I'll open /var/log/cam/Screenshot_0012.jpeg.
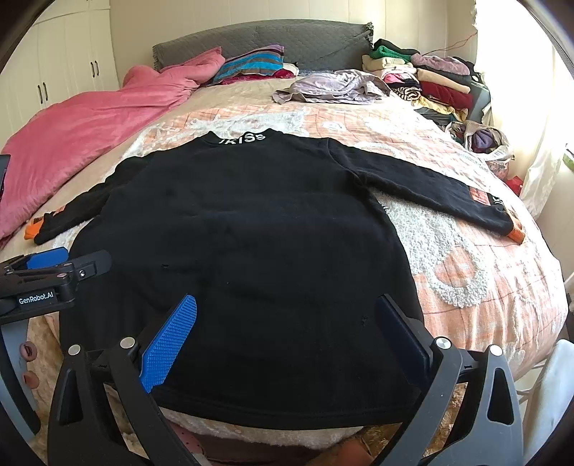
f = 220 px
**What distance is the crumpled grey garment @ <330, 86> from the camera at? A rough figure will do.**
72 centimetres

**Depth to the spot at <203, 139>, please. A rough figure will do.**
40 centimetres

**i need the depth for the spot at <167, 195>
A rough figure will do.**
28 centimetres

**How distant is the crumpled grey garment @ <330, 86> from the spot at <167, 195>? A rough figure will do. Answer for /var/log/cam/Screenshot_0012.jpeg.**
78 centimetres

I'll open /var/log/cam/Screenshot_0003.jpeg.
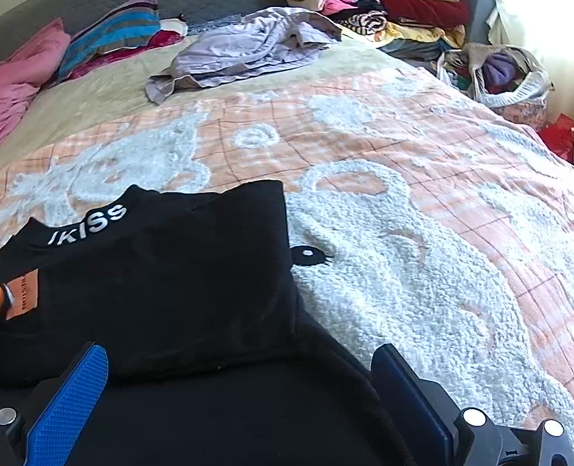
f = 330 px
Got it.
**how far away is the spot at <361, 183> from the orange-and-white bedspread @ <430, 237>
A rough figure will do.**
9 centimetres

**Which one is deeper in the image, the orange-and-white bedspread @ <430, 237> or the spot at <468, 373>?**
the orange-and-white bedspread @ <430, 237>

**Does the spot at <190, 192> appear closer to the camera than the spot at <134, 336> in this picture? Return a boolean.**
false

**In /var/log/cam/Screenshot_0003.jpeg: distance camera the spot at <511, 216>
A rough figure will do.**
27 centimetres

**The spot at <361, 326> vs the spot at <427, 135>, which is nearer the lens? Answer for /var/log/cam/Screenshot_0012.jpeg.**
the spot at <361, 326>

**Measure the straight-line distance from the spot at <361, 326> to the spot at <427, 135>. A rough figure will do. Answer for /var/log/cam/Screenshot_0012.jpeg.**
58 centimetres

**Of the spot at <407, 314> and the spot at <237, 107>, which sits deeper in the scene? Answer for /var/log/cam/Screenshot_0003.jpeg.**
the spot at <237, 107>

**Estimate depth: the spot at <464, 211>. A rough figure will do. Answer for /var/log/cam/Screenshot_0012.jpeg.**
23 centimetres

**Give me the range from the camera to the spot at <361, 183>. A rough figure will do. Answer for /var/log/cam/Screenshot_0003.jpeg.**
32 centimetres

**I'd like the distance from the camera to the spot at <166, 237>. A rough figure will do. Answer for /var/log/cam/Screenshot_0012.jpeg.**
22 centimetres

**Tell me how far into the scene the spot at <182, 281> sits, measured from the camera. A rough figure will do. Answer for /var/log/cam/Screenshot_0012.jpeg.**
19 centimetres

